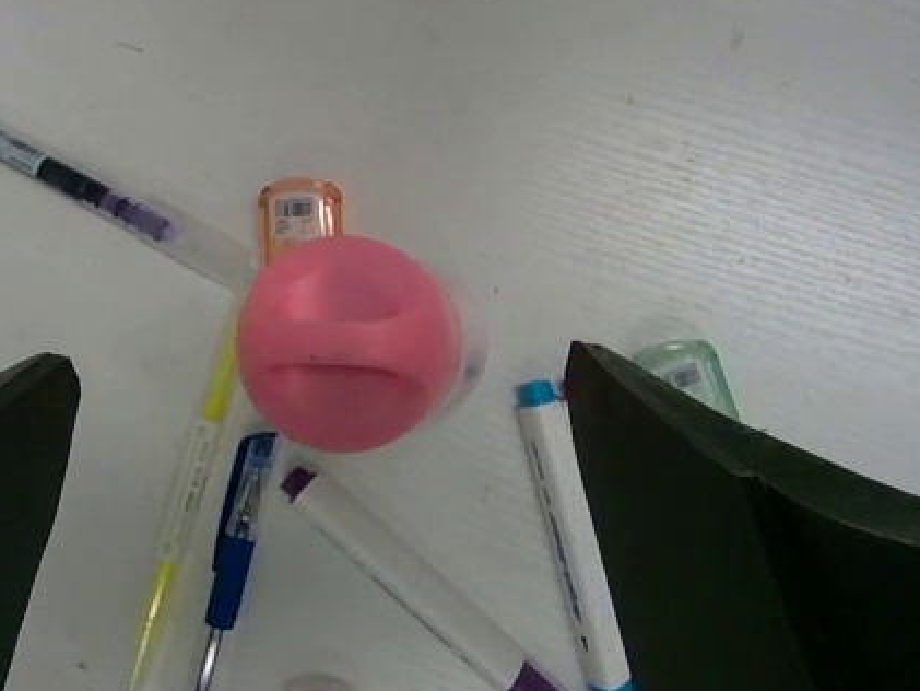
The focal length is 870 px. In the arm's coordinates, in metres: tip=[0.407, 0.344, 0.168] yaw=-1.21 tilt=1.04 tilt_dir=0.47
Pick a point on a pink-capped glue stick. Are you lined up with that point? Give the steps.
Pink-capped glue stick: pixel (341, 342)
Going straight down, the gripper lands at: (326, 368)
Offset right in the image ≈ 0.003 m
Offset up in the image ≈ 0.004 m
Image right, in the arm's axes = (cos(yaw), sin(yaw)) = (cos(-1.21), sin(-1.21)) = (0.353, -0.936)
Image up, in the arm's axes = (-sin(yaw), cos(yaw)) = (0.936, 0.353)
Move = offset right × image right + offset up × image up = 0.003 × (0.353, -0.936) + 0.004 × (0.936, 0.353) = (0.005, -0.001) m
Goal = tip + move = (0.407, 0.344) + (0.005, -0.001) = (0.412, 0.343) m
Distance to move = √(0.005² + (-0.001)²) = 0.005 m
Lined up (within 0.02 m)? 0.005 < 0.02, so yes
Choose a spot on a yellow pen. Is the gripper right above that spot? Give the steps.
Yellow pen: pixel (189, 523)
Going straight down, the gripper lands at: (326, 368)
Offset right in the image ≈ -0.075 m
Offset up in the image ≈ -0.046 m
Image right, in the arm's axes = (cos(yaw), sin(yaw)) = (cos(-1.21), sin(-1.21)) = (0.353, -0.936)
Image up, in the arm's axes = (-sin(yaw), cos(yaw)) = (0.936, 0.353)
Move = offset right × image right + offset up × image up = -0.075 × (0.353, -0.936) + (-0.046) × (0.936, 0.353) = (-0.070, 0.054) m
Goal = tip + move = (0.407, 0.344) + (-0.070, 0.054) = (0.337, 0.398) m
Distance to move = √((-0.070)² + 0.054²) = 0.088 m
Lined up (within 0.02 m)? 0.088 ≥ 0.02, so no
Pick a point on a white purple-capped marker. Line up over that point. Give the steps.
White purple-capped marker: pixel (433, 611)
Going straight down, the gripper lands at: (326, 368)
Offset right in the image ≈ 0.005 m
Offset up in the image ≈ -0.071 m
Image right, in the arm's axes = (cos(yaw), sin(yaw)) = (cos(-1.21), sin(-1.21)) = (0.353, -0.936)
Image up, in the arm's axes = (-sin(yaw), cos(yaw)) = (0.936, 0.353)
Move = offset right × image right + offset up × image up = 0.005 × (0.353, -0.936) + (-0.071) × (0.936, 0.353) = (-0.065, -0.030) m
Goal = tip + move = (0.407, 0.344) + (-0.065, -0.030) = (0.342, 0.314) m
Distance to move = √((-0.065)² + (-0.030)²) = 0.072 m
Already lined up (within 0.02 m)? 0.072 ≥ 0.02, so no
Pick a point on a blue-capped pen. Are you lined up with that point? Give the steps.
Blue-capped pen: pixel (575, 567)
Going straight down, the gripper lands at: (326, 368)
Offset right in the image ≈ 0.048 m
Offset up in the image ≈ -0.057 m
Image right, in the arm's axes = (cos(yaw), sin(yaw)) = (cos(-1.21), sin(-1.21)) = (0.353, -0.936)
Image up, in the arm's axes = (-sin(yaw), cos(yaw)) = (0.936, 0.353)
Move = offset right × image right + offset up × image up = 0.048 × (0.353, -0.936) + (-0.057) × (0.936, 0.353) = (-0.036, -0.065) m
Goal = tip + move = (0.407, 0.344) + (-0.036, -0.065) = (0.371, 0.279) m
Distance to move = √((-0.036)² + (-0.065)²) = 0.074 m
Lined up (within 0.02 m)? 0.074 ≥ 0.02, so no
